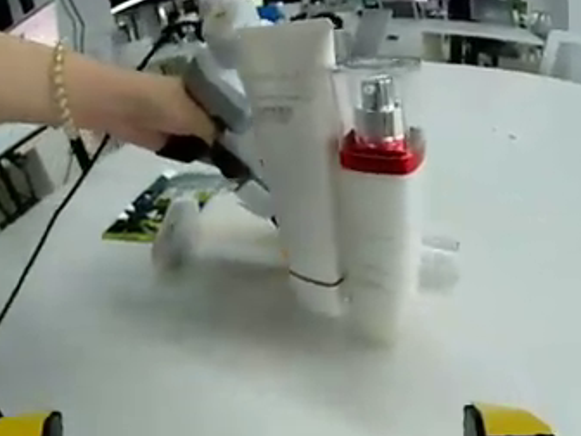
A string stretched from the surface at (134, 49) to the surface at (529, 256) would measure 3.901 m.
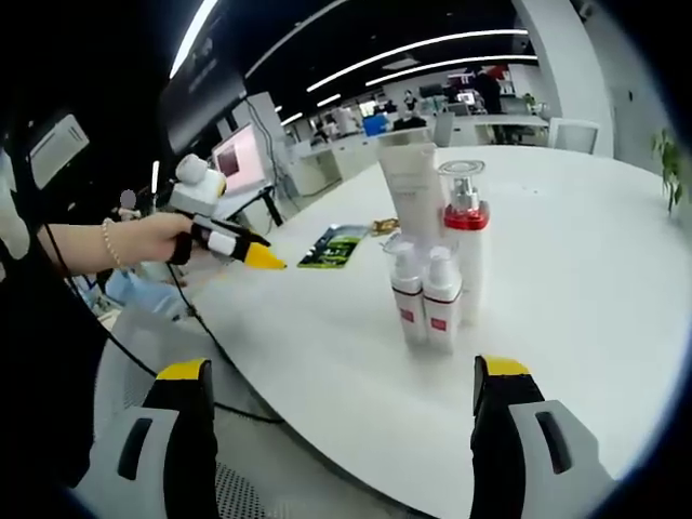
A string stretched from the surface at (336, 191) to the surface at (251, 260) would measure 0.640 m.
